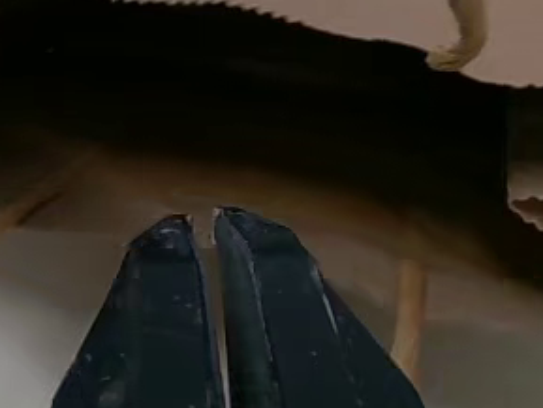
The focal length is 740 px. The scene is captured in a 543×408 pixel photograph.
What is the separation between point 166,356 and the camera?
0.07 m

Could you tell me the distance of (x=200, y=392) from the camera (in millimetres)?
65

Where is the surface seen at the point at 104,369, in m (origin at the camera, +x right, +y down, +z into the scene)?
(-0.015, 0.015, 0.066)

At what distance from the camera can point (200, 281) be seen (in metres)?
0.08

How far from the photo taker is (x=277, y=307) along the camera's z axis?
0.07 m

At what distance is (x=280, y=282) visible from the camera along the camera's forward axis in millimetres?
76

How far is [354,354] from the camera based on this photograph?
7.0 cm

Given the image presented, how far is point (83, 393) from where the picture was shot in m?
0.06

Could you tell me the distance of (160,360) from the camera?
67 millimetres

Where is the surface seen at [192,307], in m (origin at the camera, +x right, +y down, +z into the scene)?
(-0.008, 0.010, 0.073)

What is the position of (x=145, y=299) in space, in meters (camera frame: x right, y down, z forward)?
(-0.012, 0.009, 0.073)

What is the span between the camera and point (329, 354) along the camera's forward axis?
0.07 m
